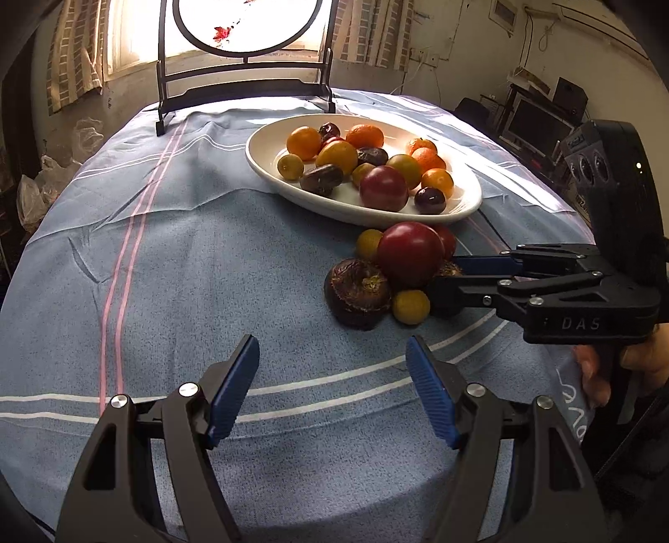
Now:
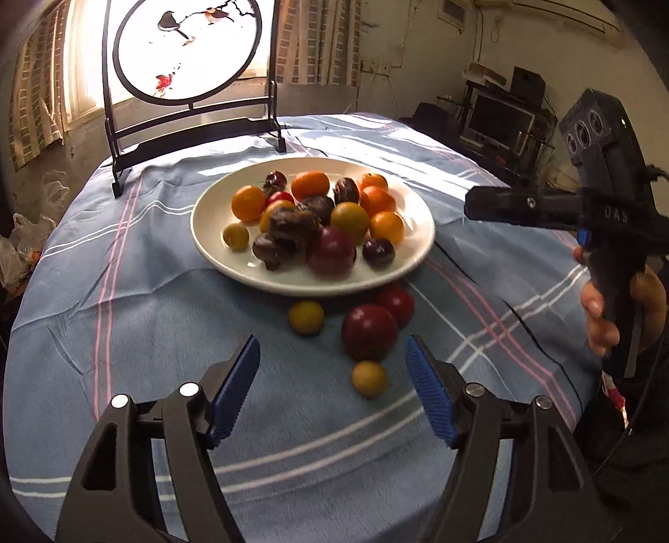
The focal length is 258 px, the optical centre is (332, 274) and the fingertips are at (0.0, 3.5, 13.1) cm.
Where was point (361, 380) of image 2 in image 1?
[401, 308]
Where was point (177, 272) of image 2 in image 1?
[224, 191]
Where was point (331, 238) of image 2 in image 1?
[387, 176]
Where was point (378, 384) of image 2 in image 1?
[420, 312]
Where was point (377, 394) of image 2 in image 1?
[421, 321]
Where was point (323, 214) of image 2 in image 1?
[378, 160]
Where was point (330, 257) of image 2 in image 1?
[383, 192]
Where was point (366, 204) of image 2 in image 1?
[417, 161]
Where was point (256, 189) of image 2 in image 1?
[313, 130]
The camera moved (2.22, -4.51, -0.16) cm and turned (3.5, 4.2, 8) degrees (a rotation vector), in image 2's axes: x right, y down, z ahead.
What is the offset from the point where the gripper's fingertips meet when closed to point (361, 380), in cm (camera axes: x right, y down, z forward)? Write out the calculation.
Match in image 1: (401, 308)
Lens distortion: too large to triangulate
Depth ~ 14.9 cm
Right of the camera ~ 1.8 cm
Down from the camera ~ 6.6 cm
Offset = (right, down, depth) - fingertips = (1.8, 6.6, 14.9) - (0.0, 3.5, 13.1) = (1.8, 3.1, 1.8) cm
Between the fingers? no
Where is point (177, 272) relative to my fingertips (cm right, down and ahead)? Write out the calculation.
Match in image 1: (224, 191)
Lens distortion: too large to triangulate
Depth ~ 20.8 cm
Right of the camera ~ -14.3 cm
Down from the camera ~ -0.2 cm
Offset = (right, down, depth) - fingertips = (-14.3, -0.2, 20.8) - (0.0, 3.5, 13.1) = (-14.3, -3.7, 7.7) cm
Between the fingers? no
